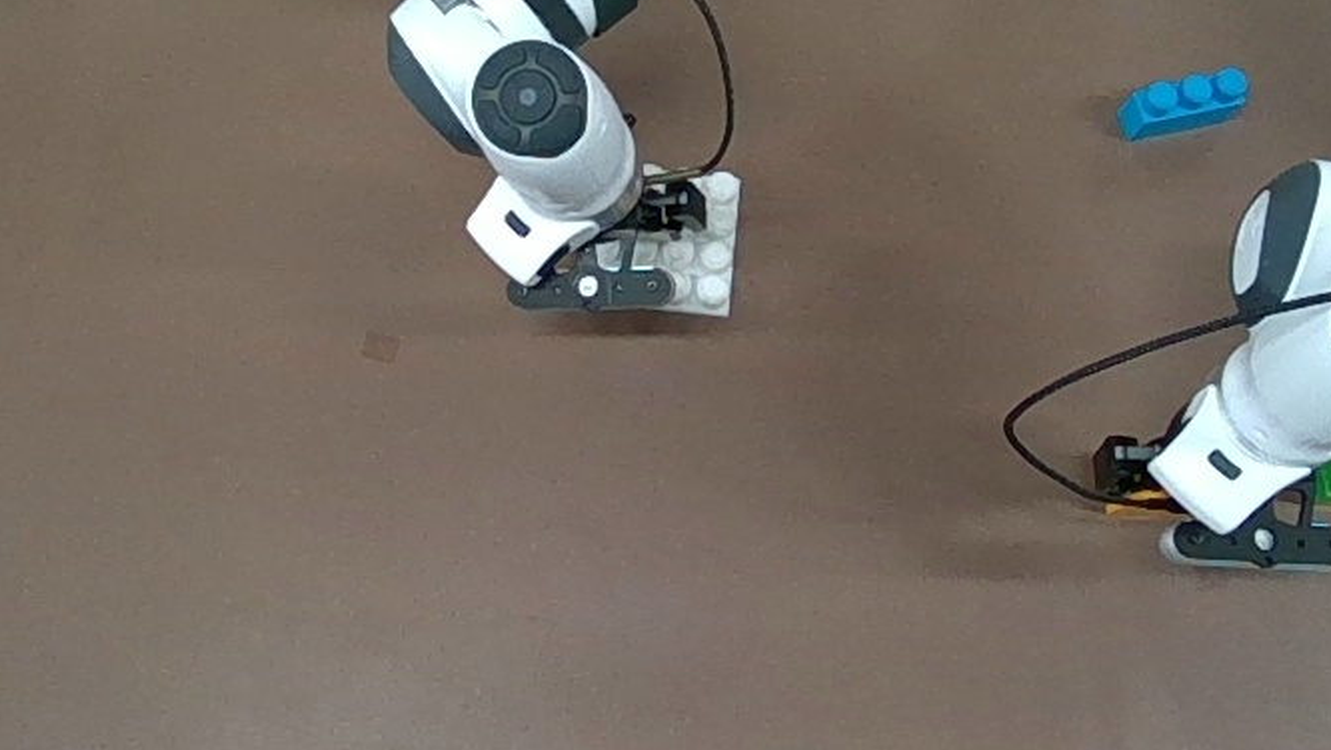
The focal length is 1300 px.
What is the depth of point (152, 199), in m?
1.154
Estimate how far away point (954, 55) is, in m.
1.200
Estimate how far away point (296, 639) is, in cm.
103.1
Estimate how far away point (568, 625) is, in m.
1.035
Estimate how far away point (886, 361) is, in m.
1.107
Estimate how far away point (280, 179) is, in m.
1.161
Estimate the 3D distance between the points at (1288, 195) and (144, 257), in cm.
88.1
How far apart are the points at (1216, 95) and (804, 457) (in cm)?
48.2
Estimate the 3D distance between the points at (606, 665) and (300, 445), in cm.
30.9
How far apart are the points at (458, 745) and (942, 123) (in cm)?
68.1
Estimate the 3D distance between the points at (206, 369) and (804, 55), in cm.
60.4
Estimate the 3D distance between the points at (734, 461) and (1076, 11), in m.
0.540
